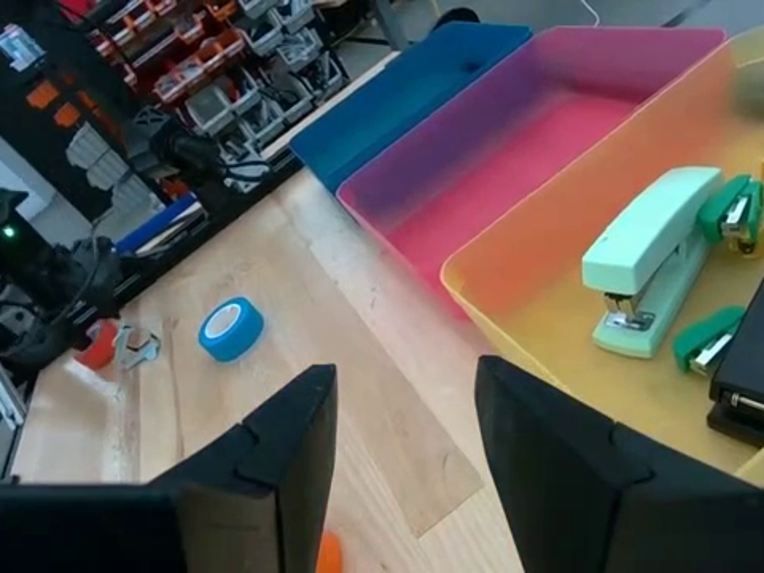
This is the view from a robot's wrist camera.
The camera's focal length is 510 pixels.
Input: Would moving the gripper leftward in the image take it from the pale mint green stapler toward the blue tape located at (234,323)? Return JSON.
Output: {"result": "yes"}
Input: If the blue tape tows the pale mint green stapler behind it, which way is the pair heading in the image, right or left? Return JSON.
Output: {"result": "left"}
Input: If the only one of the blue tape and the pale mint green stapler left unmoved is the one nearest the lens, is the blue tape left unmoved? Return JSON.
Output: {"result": "no"}
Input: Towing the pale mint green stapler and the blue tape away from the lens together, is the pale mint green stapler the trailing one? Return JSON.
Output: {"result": "yes"}
